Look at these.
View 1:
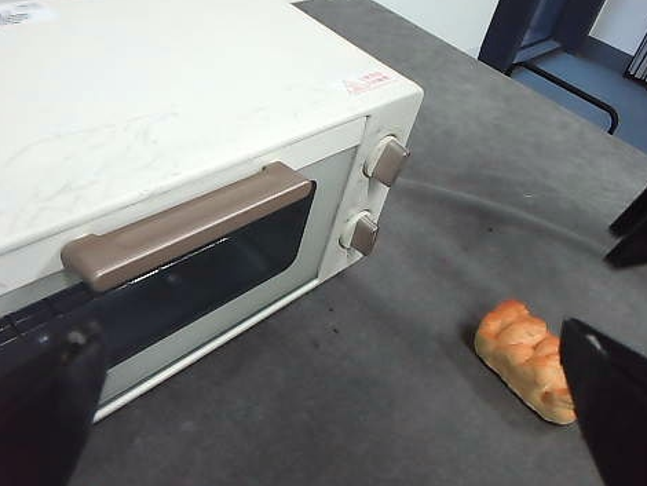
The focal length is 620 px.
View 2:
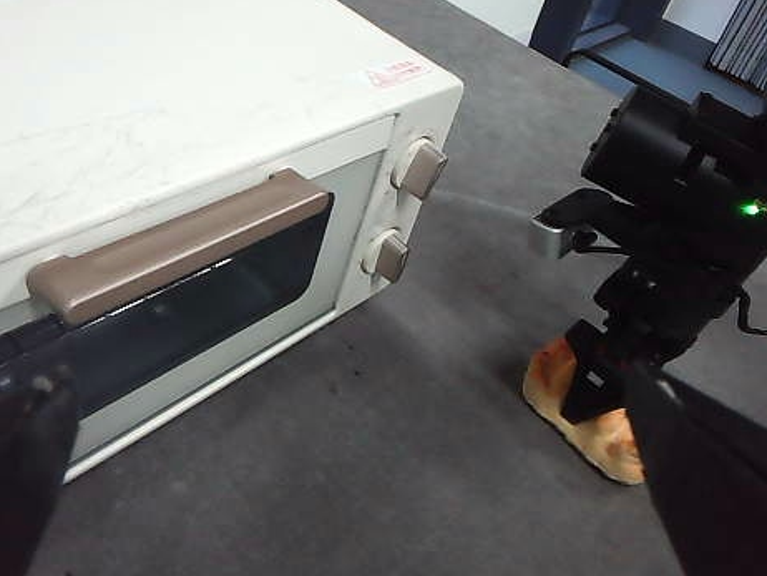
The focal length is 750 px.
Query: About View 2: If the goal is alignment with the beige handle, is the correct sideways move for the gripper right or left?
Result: left
